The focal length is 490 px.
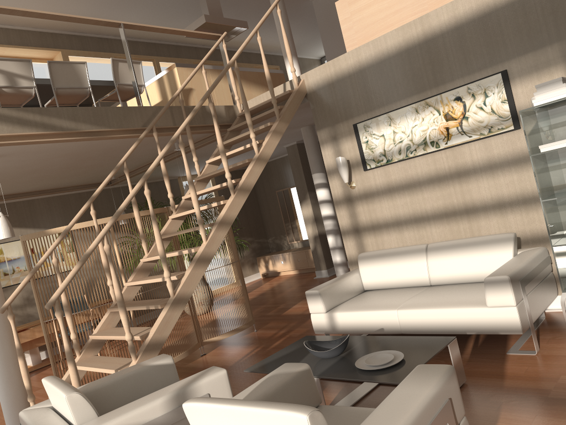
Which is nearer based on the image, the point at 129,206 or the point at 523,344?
the point at 523,344

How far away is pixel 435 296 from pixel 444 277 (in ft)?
1.21

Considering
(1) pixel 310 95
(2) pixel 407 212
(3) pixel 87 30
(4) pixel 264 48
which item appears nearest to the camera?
(2) pixel 407 212

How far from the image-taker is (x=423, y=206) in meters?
4.64

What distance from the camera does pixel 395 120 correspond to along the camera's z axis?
15.3 feet

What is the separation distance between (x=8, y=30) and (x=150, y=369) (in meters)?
6.87

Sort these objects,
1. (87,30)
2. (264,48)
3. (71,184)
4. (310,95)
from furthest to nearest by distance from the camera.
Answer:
1. (264,48)
2. (87,30)
3. (71,184)
4. (310,95)

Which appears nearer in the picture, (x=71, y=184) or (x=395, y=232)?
(x=395, y=232)

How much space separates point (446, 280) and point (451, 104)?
5.00ft

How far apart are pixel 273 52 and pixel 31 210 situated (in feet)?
22.9

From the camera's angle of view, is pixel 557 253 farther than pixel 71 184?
No

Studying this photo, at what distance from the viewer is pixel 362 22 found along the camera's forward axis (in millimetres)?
4959

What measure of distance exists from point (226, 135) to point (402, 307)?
2.95 metres

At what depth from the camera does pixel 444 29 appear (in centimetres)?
423

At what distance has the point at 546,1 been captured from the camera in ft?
12.1

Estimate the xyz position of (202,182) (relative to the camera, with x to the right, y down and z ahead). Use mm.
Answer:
(-865, -318, 5275)

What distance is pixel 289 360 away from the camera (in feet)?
11.1

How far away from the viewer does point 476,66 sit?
4.11 meters

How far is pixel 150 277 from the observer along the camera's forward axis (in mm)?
4371

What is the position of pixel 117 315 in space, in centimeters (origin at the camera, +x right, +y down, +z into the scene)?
(-147, 91, 435)

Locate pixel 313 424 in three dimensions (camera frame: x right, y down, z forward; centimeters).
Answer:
(9, 62, 144)

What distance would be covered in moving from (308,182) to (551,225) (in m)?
5.34

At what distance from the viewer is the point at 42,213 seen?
7541 millimetres
